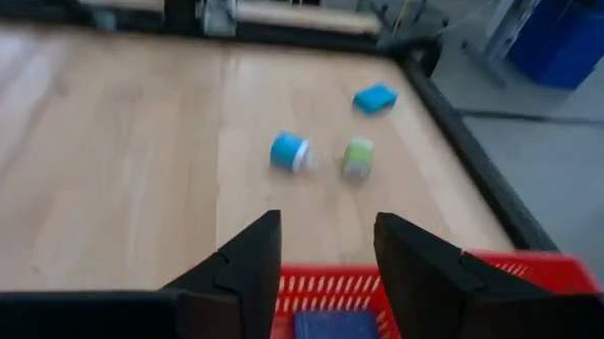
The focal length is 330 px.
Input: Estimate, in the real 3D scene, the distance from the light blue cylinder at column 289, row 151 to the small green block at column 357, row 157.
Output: About 0.073 metres, straight-line.
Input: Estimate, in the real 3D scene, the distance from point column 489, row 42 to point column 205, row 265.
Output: About 3.177 metres, straight-line.
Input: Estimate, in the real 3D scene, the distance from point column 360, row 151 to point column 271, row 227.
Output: About 0.281 metres, straight-line.
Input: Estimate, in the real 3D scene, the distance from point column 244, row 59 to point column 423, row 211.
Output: About 0.335 metres, straight-line.
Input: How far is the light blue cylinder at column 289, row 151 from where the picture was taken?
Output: The camera is 0.343 metres from the light blue cylinder at column 289, row 151.
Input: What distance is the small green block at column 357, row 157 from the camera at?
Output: Maybe 0.355 metres.
